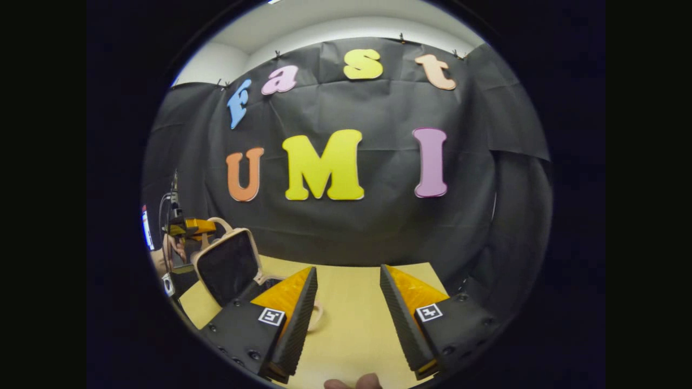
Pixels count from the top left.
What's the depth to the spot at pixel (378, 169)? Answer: 27.4 in, roughly.
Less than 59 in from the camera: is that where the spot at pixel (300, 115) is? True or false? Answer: true
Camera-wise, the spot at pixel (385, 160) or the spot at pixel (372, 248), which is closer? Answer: The spot at pixel (385, 160) is closer.
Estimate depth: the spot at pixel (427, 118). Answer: Roughly 23.7 in from the viewpoint.
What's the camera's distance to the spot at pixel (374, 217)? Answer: Approximately 29.4 in.
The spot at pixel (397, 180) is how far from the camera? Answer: That's 27.2 in.
